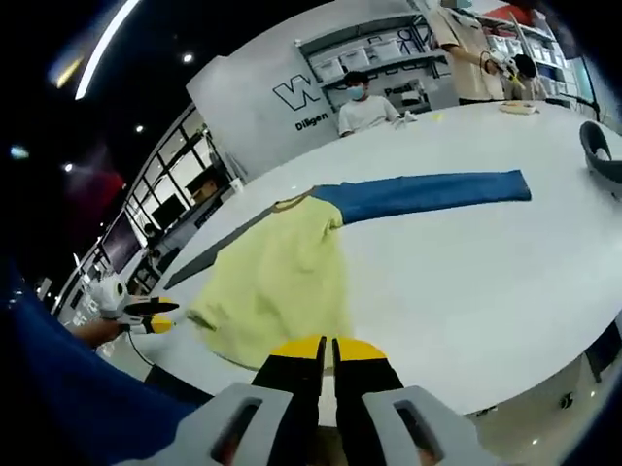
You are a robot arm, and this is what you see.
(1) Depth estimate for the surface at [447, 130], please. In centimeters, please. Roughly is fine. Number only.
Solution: 50
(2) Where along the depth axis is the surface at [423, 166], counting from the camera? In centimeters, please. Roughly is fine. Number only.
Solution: 37
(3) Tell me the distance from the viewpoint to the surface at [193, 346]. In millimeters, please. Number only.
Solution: 255
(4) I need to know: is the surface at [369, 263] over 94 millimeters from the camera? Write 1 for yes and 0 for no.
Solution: 1
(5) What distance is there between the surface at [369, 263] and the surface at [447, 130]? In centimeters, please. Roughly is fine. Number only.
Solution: 58
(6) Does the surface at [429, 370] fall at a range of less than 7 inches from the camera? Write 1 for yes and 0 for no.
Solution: 1
